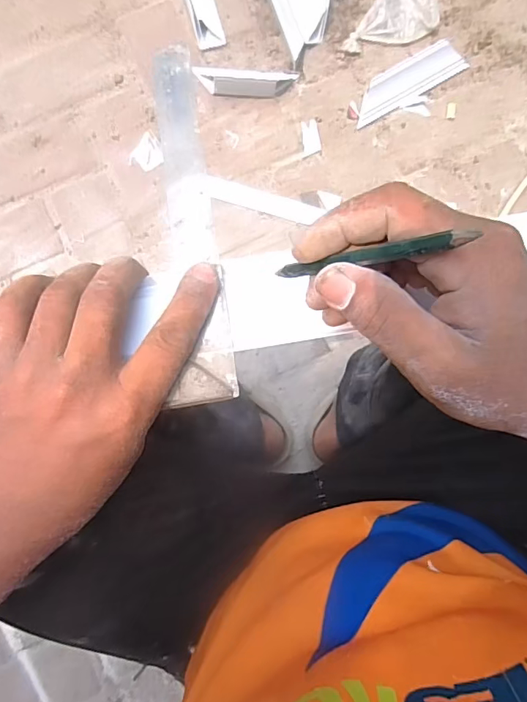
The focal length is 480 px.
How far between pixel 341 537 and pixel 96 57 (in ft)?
2.693

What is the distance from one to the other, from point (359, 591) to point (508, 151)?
29.37 inches

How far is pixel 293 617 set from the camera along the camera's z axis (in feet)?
1.048

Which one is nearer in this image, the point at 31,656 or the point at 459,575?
the point at 459,575

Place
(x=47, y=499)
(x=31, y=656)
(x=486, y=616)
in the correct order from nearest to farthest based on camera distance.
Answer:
(x=47, y=499), (x=486, y=616), (x=31, y=656)

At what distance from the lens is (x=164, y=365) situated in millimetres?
247

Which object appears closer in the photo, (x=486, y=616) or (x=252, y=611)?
(x=486, y=616)

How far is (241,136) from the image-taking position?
0.773 meters

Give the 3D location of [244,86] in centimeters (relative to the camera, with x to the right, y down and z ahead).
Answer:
(-3.1, -42.0, 76.0)

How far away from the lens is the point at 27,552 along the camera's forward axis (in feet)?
0.772

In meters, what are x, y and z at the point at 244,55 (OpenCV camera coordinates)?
(-0.031, -0.489, 0.791)

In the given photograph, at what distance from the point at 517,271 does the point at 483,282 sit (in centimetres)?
1.5

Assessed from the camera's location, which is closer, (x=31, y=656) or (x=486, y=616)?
(x=486, y=616)

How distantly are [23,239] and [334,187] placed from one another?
505mm

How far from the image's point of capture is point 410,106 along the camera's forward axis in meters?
0.777

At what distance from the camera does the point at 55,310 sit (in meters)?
0.243

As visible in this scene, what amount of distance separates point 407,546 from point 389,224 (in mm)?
259

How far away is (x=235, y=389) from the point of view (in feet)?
0.869

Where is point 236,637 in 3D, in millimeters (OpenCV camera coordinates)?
(-18, 192, 317)

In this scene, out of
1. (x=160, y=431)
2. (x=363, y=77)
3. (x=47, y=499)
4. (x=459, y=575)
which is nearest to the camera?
(x=47, y=499)

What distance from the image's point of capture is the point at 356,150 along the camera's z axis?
771 millimetres

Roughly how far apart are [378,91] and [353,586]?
73.8cm

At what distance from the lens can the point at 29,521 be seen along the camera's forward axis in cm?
23.0
